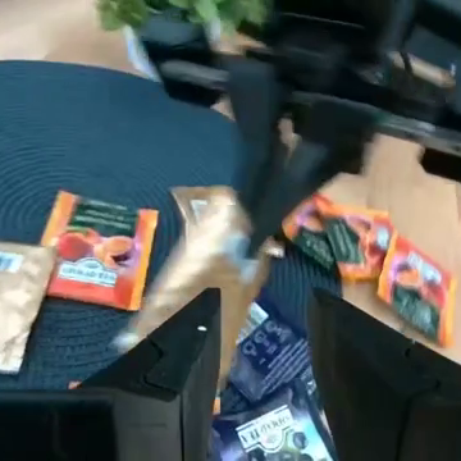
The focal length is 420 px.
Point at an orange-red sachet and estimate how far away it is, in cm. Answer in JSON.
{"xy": [100, 232], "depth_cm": 26.9}
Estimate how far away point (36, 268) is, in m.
0.236
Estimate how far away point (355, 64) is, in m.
0.187
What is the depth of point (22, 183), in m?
0.280
